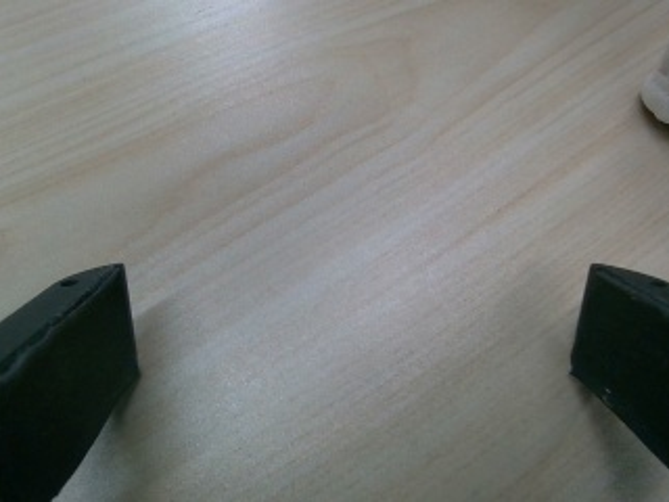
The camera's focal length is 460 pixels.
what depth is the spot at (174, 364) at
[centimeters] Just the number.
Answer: 10.0
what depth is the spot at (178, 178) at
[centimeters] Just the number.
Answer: 12.2
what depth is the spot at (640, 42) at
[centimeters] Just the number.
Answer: 15.2
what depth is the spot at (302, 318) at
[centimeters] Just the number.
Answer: 10.6
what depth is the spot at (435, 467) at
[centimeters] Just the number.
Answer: 9.4
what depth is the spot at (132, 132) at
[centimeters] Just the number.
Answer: 12.8
